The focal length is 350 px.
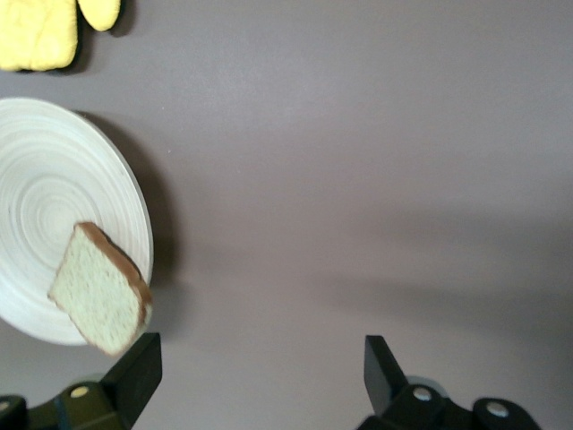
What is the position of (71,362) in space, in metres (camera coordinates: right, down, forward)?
(-0.318, 0.213, 0.502)

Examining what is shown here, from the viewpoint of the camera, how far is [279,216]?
0.383 meters

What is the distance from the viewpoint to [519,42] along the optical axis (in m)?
0.302

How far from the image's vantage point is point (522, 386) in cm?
36.3

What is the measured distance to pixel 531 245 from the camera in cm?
33.3

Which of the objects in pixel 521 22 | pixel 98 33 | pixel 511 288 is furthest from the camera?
pixel 98 33

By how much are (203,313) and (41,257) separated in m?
0.235

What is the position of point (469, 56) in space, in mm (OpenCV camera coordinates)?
(165, -146, 313)

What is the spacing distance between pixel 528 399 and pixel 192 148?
1.485ft

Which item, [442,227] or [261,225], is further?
[261,225]

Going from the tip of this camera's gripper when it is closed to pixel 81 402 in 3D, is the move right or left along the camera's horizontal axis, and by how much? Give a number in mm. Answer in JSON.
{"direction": "left", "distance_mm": 50}

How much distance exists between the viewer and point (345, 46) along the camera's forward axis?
334 millimetres

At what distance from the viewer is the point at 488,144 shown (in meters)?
0.324

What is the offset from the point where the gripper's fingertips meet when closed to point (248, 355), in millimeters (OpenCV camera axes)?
(-39, 112, 265)

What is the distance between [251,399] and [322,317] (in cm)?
15.3

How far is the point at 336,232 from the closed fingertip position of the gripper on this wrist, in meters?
0.222

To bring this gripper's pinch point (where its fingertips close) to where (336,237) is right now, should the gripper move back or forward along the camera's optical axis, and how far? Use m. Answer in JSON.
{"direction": "forward", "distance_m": 0.210}

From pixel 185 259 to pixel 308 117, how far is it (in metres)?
0.222

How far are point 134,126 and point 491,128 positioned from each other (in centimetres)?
37.7

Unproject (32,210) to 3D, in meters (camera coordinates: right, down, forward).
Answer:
(-0.332, -0.008, 0.445)

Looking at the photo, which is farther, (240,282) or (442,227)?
(240,282)

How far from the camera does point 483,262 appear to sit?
0.346 metres

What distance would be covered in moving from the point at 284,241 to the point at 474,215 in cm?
19.6

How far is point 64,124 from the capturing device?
37.8 cm

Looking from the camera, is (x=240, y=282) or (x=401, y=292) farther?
(x=240, y=282)

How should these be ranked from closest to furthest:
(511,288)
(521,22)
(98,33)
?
(521,22) → (511,288) → (98,33)

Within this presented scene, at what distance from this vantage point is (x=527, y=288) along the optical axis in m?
0.342
